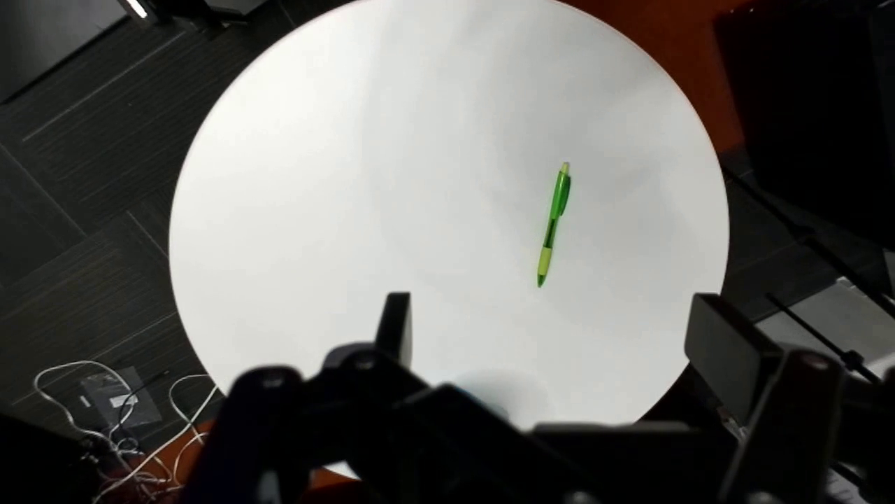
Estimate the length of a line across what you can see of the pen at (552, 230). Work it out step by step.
Real span ≈ 13.6 cm
Edges: (541, 286), (567, 163)
Span in the image = √((567 − 541)² + (286 − 163)²) = 126 px
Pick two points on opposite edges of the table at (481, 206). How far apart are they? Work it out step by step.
Real span ≈ 57.7 cm
Edges: (181, 170), (728, 237)
Span in the image = √((728 − 181)² + (237 − 170)²) = 551 px
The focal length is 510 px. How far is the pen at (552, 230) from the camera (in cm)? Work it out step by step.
Depth = focal length × real span ÷ span in the image = 510 × 13.6 ÷ 126 = 55.0 cm
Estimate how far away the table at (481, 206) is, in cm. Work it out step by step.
Depth = focal length × real span ÷ span in the image = 510 × 57.7 ÷ 551 = 53.4 cm
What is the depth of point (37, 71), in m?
0.452
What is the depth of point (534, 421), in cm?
65.9
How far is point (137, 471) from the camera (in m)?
1.576
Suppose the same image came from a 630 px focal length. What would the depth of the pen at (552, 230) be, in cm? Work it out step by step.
Depth = focal length × real span ÷ span in the image = 630 × 13.6 ÷ 126 = 68.0 cm
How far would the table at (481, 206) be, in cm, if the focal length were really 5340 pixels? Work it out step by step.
Depth = focal length × real span ÷ span in the image = 5340 × 57.7 ÷ 551 = 559.2 cm
